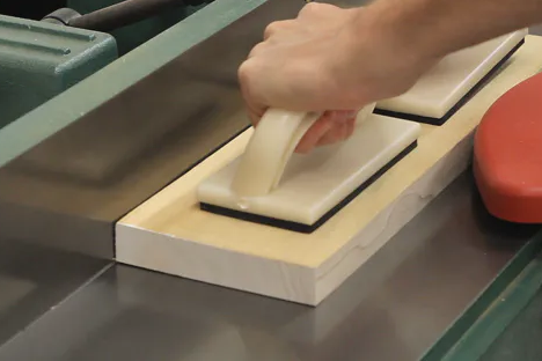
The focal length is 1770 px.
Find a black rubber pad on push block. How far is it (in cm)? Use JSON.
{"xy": [323, 218], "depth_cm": 114.7}
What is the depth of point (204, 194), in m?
1.162
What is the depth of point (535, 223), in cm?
119.6
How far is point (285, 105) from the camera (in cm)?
115.1
